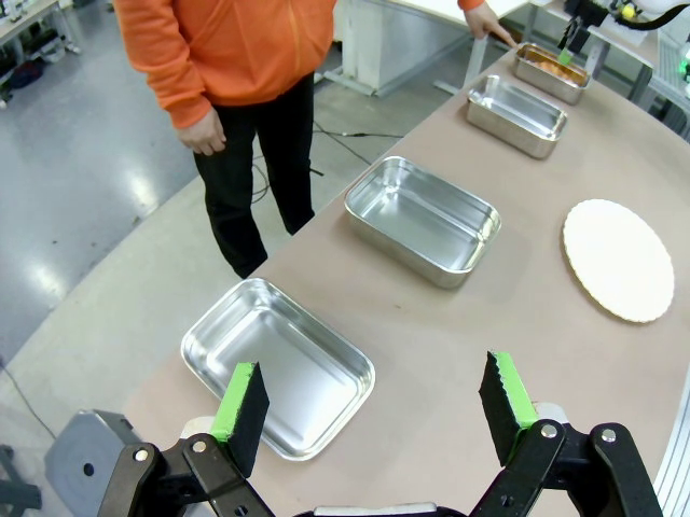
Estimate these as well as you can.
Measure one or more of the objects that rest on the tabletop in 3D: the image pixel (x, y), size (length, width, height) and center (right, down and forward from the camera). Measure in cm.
1. rectangular metal tray: [316, 380], [18.4, 13.3, 4.7], [-7.3, 11.7, 40.1] cm
2. rectangular metal tray: [441, 231], [18.8, 13.7, 4.9], [9.7, -4.8, 50.7] cm

